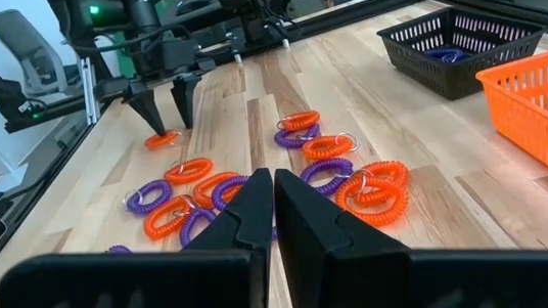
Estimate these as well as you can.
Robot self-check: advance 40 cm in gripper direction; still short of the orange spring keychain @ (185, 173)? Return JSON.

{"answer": false}

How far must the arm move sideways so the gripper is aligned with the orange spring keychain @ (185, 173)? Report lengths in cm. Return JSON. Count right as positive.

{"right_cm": -8}

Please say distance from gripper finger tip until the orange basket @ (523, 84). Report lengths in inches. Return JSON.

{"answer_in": 12}

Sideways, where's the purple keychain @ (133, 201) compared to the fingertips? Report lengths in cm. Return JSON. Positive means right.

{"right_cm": -14}

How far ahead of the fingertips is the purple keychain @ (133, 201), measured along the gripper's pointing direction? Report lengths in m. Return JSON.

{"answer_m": 0.23}

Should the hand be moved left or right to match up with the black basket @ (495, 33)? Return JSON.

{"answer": "right"}

